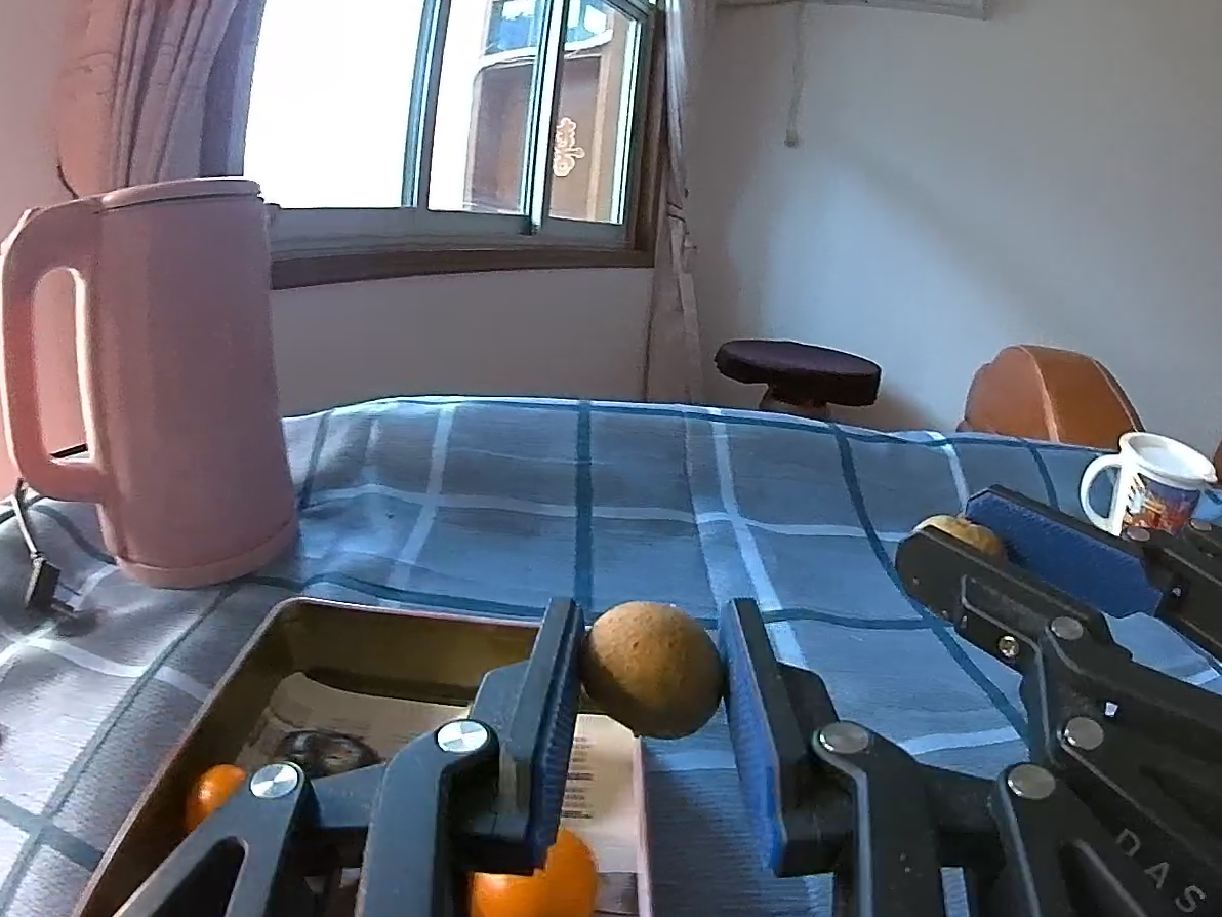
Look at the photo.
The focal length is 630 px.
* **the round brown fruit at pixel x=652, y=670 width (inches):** 1.0
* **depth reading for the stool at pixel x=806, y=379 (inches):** 83.4
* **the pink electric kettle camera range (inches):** 11.0
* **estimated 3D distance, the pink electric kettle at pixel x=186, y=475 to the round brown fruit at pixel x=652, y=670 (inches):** 12.2
